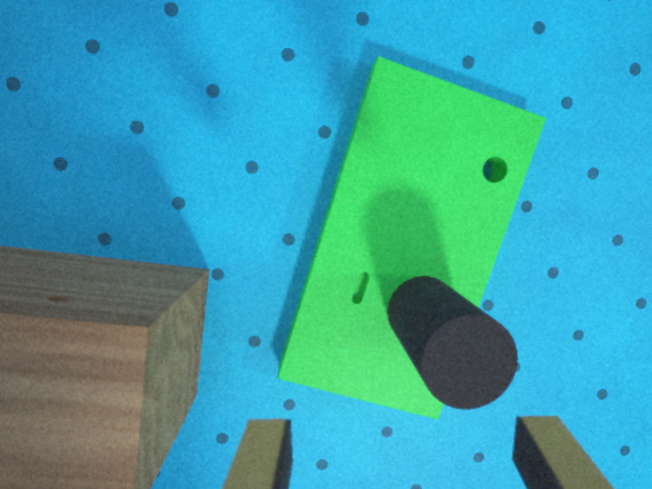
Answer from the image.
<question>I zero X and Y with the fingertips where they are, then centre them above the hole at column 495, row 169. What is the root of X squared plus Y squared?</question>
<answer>around 9 cm</answer>
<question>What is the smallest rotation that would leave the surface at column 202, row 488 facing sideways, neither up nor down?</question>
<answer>around 90°</answer>
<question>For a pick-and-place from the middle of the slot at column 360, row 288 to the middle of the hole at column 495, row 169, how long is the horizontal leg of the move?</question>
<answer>around 8 cm</answer>
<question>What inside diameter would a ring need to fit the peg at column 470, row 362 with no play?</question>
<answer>around 3 cm</answer>
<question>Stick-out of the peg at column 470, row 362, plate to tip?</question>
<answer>around 6 cm</answer>
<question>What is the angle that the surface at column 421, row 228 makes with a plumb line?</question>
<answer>around 90°</answer>
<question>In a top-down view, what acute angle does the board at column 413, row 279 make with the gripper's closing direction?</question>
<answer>around 72°</answer>
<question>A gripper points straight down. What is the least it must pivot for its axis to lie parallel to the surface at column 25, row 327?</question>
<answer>around 90°</answer>
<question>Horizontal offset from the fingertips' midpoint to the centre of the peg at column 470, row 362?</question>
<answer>around 3 cm</answer>
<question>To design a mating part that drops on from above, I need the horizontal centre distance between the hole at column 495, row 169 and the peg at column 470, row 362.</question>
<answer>around 7 cm</answer>
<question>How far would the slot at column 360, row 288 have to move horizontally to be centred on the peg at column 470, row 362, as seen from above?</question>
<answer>around 3 cm</answer>
